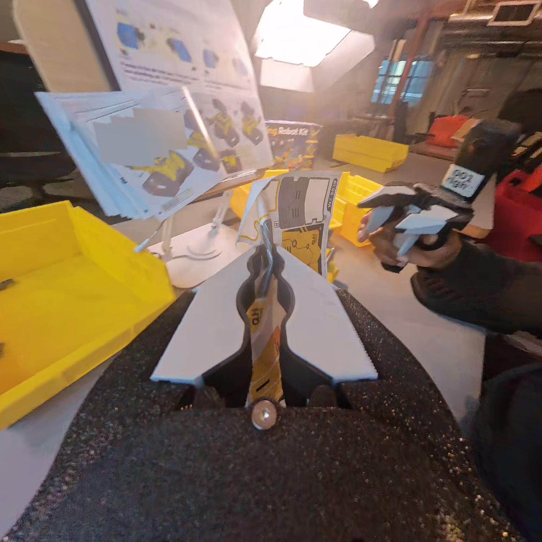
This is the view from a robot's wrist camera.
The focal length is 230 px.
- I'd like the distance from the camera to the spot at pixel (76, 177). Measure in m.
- Estimated at 2.236 metres.
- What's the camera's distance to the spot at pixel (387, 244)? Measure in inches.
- That's 12.7 inches.
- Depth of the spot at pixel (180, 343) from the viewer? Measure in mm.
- The spot at pixel (180, 343) sits about 73 millimetres away.
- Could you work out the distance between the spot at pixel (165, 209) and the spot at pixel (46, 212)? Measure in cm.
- Somewhere around 26.7 centimetres.
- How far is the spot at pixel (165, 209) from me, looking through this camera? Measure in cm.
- Looks like 29.1 centimetres.
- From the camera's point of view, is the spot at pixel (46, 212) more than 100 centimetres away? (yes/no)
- no
